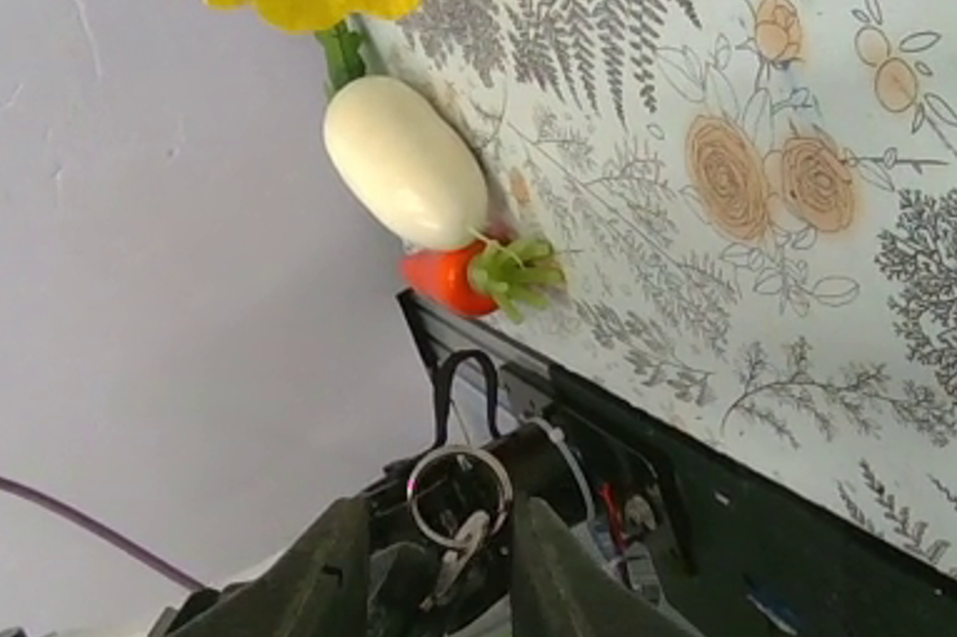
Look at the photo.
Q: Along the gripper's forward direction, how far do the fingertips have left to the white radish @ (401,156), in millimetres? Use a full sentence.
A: The forward offset of the white radish @ (401,156) from the gripper's fingertips along the gripper's pointing direction is 311 millimetres.
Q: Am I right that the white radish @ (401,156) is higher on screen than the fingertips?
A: Yes.
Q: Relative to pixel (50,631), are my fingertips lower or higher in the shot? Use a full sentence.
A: In the shot, the fingertips appear higher than pixel (50,631).
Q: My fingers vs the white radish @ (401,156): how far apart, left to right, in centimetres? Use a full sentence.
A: Measured sideways from the fingers, the position of the white radish @ (401,156) is 2.3 centimetres to the left.
